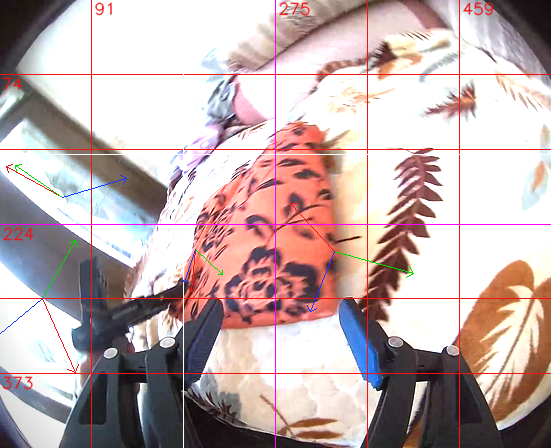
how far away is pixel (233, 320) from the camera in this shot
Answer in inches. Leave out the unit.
7.4
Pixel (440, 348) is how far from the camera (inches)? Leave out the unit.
3.8
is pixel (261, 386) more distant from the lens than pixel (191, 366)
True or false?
True.
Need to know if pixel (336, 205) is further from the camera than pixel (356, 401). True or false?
True.
